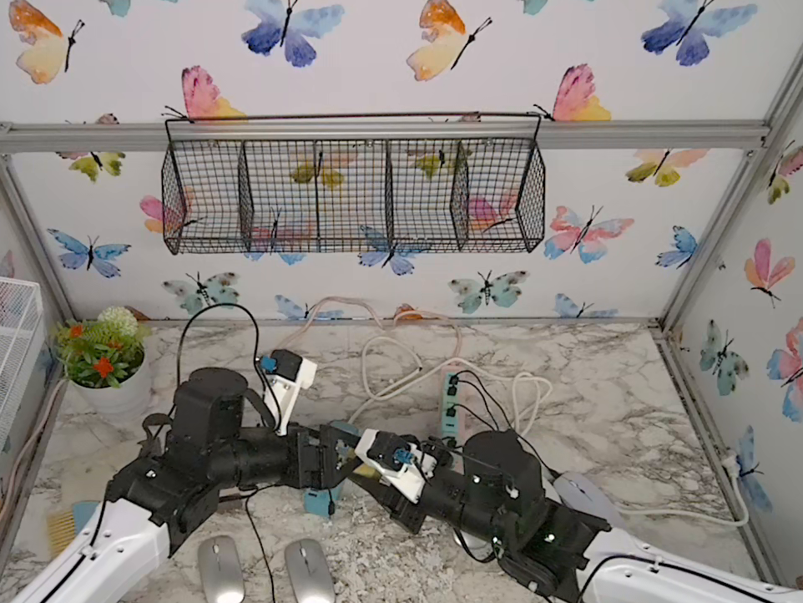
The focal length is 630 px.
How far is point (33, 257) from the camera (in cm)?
111.1
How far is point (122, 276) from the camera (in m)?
1.19
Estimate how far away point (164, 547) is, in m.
0.54
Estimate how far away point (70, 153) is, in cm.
100.3
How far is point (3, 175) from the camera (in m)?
0.99
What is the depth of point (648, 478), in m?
1.02
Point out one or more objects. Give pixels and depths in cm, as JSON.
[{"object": "pink power strip", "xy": [449, 380], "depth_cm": 104.2}, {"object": "grey mouse near blue strip", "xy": [311, 580], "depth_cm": 88.9}, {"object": "silver mouse", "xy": [219, 559], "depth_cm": 90.9}, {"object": "white power cord", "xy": [365, 343], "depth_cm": 120.2}, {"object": "potted plant white pot", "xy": [93, 401], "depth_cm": 102.5}]
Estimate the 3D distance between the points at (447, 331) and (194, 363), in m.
0.49
